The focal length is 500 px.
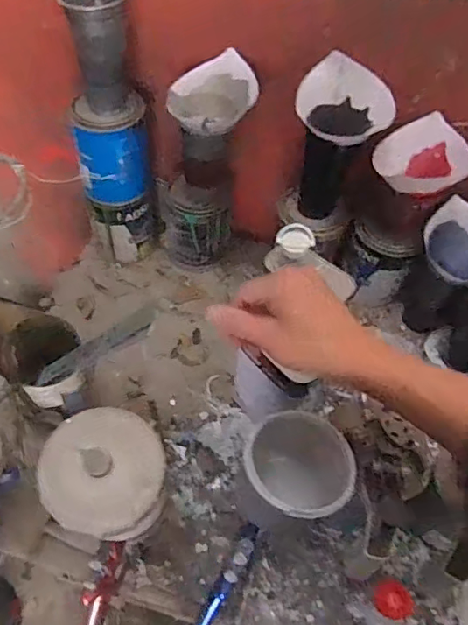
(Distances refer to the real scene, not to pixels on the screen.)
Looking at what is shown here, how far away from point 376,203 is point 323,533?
1.450 feet

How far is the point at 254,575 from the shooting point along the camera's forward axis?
603 mm

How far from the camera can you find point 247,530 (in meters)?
0.526

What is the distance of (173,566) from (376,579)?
247mm

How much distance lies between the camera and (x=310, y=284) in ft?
1.337

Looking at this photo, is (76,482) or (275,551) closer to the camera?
(76,482)

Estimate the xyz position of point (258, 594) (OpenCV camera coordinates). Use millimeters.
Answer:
(29, 345, 592)

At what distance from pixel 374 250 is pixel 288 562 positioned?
44.6 centimetres

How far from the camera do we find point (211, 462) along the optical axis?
2.166 feet

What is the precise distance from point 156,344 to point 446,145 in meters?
0.473

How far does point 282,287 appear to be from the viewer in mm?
394

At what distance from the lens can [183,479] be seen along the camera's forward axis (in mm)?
666

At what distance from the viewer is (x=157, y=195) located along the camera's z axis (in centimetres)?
87.4

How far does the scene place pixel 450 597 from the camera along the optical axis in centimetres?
60.1

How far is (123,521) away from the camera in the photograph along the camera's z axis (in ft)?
1.188

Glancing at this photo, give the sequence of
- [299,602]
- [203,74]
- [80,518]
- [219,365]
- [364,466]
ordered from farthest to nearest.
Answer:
[219,365], [203,74], [299,602], [364,466], [80,518]

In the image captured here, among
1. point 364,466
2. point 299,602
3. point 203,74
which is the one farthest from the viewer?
point 203,74

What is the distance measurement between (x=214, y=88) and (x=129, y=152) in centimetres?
14.5

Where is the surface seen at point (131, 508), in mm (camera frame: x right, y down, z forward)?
(-78, 150, 366)

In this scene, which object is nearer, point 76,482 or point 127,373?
point 76,482

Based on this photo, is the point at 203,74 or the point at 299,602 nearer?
the point at 299,602

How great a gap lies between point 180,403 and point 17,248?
65.9 cm

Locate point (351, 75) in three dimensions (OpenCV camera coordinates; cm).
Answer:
(14.2, -29.2, 68.9)
